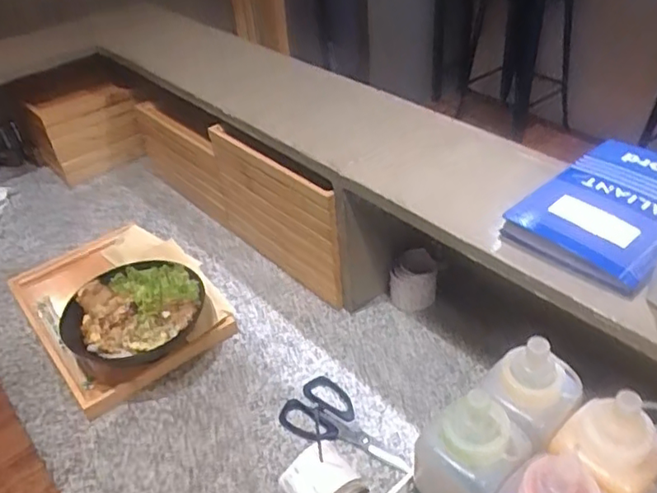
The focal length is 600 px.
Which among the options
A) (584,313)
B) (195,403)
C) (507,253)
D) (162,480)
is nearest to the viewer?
(584,313)

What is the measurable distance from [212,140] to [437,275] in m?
0.381

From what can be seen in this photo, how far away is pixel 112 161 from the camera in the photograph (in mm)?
1186

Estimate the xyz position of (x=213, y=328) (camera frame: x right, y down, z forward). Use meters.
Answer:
(-0.156, 0.111, 0.814)

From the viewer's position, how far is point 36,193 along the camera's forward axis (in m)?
1.106

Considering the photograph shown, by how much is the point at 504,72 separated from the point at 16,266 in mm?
2306

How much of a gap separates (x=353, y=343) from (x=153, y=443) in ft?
0.909

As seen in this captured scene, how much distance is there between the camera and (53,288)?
0.899 m

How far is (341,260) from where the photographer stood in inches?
32.49

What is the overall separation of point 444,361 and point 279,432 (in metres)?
0.226

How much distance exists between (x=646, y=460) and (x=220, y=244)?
0.695 meters

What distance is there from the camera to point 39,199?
109.8 cm

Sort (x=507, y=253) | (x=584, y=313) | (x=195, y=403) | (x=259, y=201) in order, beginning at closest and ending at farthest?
(x=584, y=313)
(x=507, y=253)
(x=195, y=403)
(x=259, y=201)

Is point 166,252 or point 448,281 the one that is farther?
point 166,252

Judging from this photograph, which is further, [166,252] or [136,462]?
[166,252]

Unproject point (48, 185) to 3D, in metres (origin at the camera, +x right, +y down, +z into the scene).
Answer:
(-0.531, -0.115, 1.148)

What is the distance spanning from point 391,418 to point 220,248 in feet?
1.363

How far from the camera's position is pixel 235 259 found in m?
0.956

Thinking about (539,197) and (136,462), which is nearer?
(539,197)

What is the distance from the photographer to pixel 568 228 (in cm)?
57.1

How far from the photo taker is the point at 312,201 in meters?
0.765

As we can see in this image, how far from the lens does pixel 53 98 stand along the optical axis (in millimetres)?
1050

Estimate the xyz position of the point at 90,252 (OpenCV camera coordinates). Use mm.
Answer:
(-380, 10, 966)
